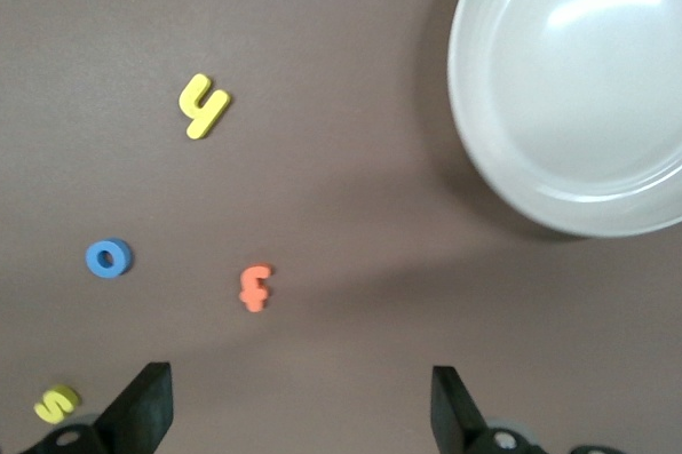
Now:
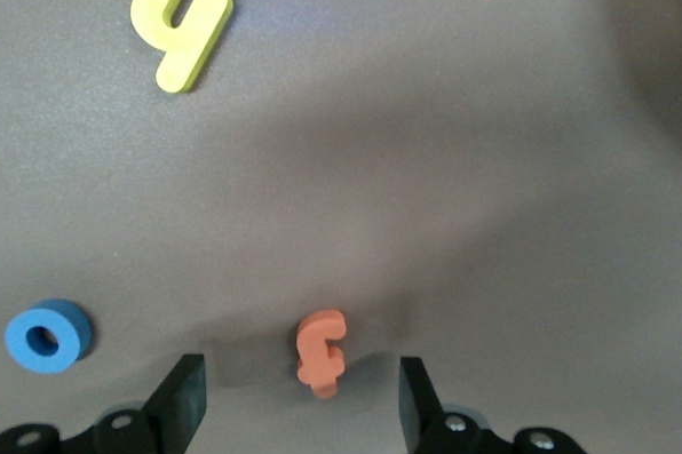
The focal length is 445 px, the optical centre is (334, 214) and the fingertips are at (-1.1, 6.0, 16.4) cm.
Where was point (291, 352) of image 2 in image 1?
[238, 283]
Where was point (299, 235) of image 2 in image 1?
[250, 219]
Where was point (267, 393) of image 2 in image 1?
[222, 305]
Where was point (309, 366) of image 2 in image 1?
[246, 292]
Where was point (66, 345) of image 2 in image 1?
[118, 264]
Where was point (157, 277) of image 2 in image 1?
[171, 233]
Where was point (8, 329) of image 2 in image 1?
[88, 250]
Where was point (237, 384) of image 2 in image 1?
[207, 298]
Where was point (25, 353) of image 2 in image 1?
[95, 265]
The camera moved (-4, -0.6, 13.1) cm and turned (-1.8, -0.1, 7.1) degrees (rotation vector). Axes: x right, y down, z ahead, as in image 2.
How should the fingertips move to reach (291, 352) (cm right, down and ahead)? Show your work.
Match in image 1: (238, 283)
Lens distortion: small
Corrected for the turn = (238, 283) rotated by (1.8, 0.1, -7.1) degrees = (248, 280)
Shift in y = 280 - 352 = -72 px
Pixels from centre = 280 - 214 = 66 px
Depth = (focal length * move down - pixels from centre * move ahead) / shift = (445 * (-0.6) - 66 * 13.1) / (-72) = (-267 - 864.6) / (-72) = -1131.6 / (-72) = 15.7 cm
Right of the camera = (x - centre x) * depth / focal length = (291 - 334) * 15.7 / 445 = -1.5 cm
Down from the camera = (y - centre y) * depth / focal length = (352 - 214) * 15.7 / 445 = 4.9 cm
From the fingertips = (right, down, depth) - fingertips = (-1.5, 4.9, 15.7) - (-1.1, 6.0, 16.4) = (-0.4, -1.1, -0.7) cm
Between the fingers? maybe
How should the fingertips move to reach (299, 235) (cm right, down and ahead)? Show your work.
Match in image 1: (250, 219)
Lens distortion: small
Corrected for the turn = (250, 219) rotated by (1.8, 0.1, -7.1) degrees = (251, 215)
Shift in x = 251 - 299 = -48 px
Pixels from centre = 251 - 334 = -83 px
Depth = (focal length * move right - pixels from centre * move ahead) / shift = (445 * (-4) - (-83) * 13.1) / (-48) = (-1780 - (-1087.3)) / (-48) = -692.7 / (-48) = 14.4 cm
Right of the camera = (x - centre x) * depth / focal length = (299 - 334) * 14.4 / 445 = -1.1 cm
Down from the camera = (y - centre y) * depth / focal length = (235 - 214) * 14.4 / 445 = 0.7 cm
From the fingertips = (right, down, depth) - fingertips = (-1.1, 0.7, 14.4) - (-1.1, 6.0, 16.4) = (0.0, -5.3, -2.0) cm
Between the fingers? no
